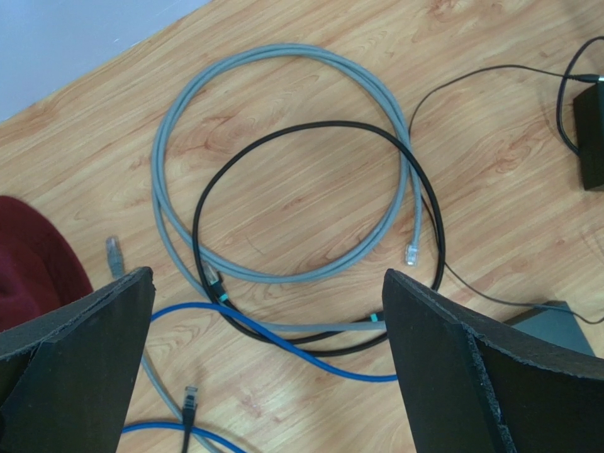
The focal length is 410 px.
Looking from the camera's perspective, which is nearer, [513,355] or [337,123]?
[513,355]

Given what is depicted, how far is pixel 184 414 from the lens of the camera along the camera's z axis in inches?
16.08

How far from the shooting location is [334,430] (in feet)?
1.367

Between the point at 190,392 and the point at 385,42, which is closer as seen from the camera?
the point at 190,392

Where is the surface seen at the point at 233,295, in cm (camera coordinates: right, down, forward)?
(-7.4, 7.4, 43.2)

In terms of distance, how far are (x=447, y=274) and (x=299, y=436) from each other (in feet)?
0.747

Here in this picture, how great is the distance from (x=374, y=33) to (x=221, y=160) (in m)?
0.228

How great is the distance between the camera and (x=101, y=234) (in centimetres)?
43.6

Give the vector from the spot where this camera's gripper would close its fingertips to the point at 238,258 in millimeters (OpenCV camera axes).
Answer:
(-56, 15, 289)

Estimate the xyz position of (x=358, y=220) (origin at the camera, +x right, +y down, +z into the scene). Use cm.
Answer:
(6.0, -0.6, 44.7)

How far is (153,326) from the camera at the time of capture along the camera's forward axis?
0.424 metres

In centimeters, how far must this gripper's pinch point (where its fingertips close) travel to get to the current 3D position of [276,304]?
29.1

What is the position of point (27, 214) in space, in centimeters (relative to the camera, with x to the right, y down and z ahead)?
(-30.4, -1.4, 42.7)

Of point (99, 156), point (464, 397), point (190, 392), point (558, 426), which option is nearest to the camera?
point (558, 426)

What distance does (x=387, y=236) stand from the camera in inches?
17.55

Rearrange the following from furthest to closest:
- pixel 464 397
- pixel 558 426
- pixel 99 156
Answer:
pixel 99 156
pixel 464 397
pixel 558 426

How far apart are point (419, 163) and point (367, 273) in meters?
0.133

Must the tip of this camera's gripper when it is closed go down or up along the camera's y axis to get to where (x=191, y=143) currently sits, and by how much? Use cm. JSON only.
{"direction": "up", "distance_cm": 11.4}

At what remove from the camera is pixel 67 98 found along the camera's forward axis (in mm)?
456

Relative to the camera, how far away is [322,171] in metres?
0.453

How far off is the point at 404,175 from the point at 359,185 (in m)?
0.049

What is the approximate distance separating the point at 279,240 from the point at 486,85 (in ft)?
0.948

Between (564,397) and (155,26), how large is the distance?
20.59 inches

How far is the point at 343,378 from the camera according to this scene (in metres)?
0.424

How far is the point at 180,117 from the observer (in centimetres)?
45.7

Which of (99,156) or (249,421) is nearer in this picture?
(249,421)

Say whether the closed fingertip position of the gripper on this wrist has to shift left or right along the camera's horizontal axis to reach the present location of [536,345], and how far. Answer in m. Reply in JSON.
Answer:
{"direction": "right", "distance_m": 0.061}
